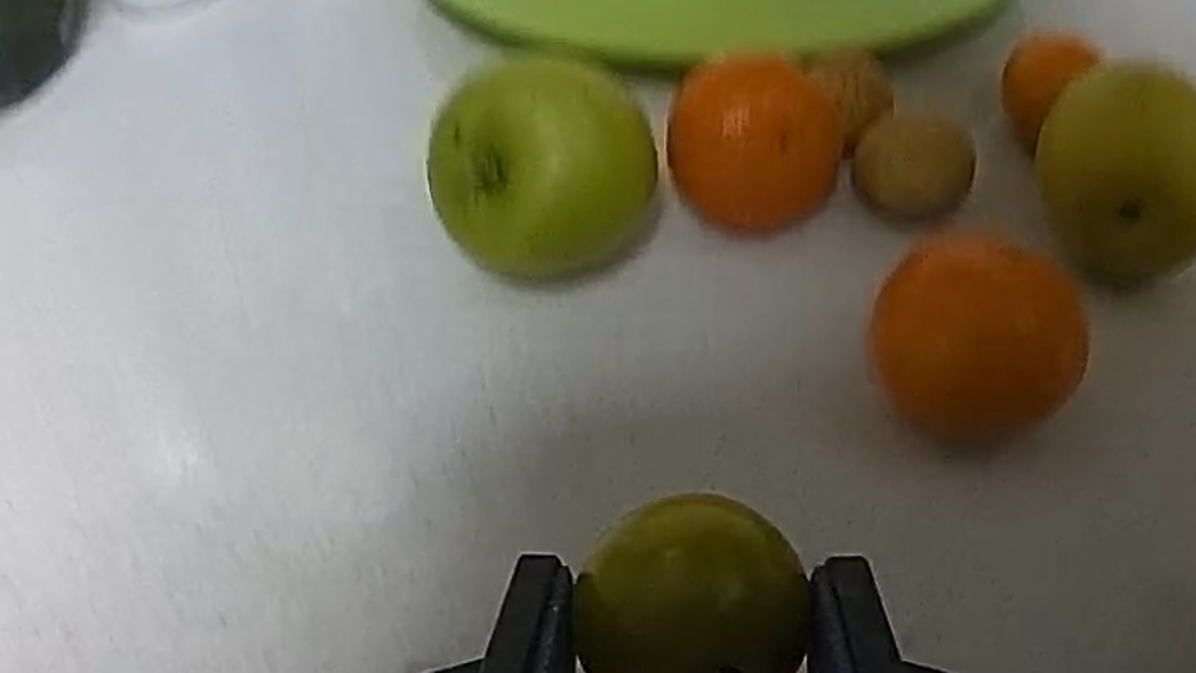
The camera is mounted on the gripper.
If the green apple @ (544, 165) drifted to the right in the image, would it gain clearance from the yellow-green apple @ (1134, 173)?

no

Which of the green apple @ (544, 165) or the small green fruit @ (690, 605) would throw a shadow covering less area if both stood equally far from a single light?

the small green fruit

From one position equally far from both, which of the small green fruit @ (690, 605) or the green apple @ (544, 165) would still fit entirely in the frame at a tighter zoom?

the small green fruit

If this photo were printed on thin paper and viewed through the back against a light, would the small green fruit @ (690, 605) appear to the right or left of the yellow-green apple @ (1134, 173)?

right

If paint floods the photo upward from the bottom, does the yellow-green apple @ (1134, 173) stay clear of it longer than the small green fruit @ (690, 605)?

yes

